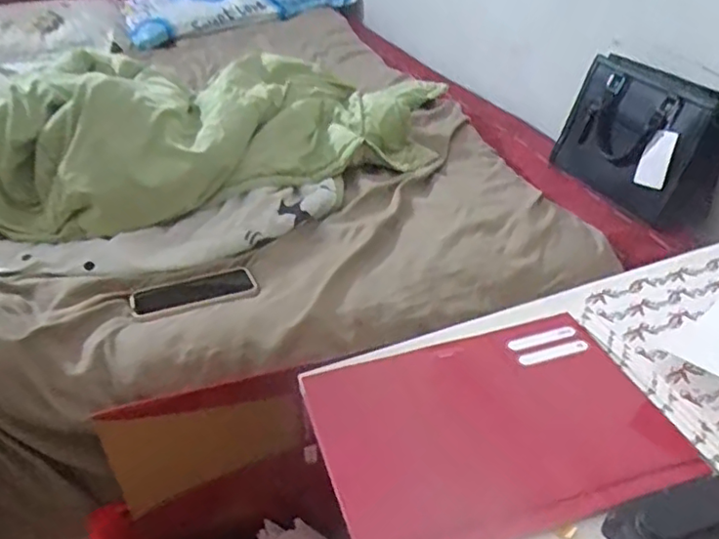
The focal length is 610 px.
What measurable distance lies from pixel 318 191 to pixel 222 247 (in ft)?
0.672

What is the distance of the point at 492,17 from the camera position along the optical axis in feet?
4.712

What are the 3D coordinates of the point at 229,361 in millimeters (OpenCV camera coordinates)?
(-153, 108, 709)

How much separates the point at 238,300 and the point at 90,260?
25.2 centimetres

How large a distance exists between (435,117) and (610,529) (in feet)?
3.161

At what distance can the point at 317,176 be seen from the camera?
1038mm

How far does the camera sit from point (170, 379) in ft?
2.261

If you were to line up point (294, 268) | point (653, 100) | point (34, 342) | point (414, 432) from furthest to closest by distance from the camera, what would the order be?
point (653, 100) > point (294, 268) > point (34, 342) > point (414, 432)

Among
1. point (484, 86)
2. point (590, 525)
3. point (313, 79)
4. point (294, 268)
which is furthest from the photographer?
point (484, 86)

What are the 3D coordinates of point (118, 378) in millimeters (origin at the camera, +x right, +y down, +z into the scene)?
(-274, 124, 682)

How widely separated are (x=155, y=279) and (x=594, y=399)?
59.3 cm

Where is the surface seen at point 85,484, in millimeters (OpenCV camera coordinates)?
(-329, 258, 714)

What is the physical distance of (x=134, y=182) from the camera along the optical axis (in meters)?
0.907

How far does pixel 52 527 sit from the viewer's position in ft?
2.371

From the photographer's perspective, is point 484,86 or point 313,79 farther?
point 484,86

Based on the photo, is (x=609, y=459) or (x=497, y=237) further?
(x=497, y=237)

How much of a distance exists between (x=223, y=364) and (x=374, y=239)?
0.959 feet

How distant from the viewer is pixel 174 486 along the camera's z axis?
2.463ft

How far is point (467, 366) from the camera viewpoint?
21.06 inches

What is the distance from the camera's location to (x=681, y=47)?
1004mm

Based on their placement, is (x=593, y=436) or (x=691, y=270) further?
(x=691, y=270)

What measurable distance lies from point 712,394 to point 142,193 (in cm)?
75.7

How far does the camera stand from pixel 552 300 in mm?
605
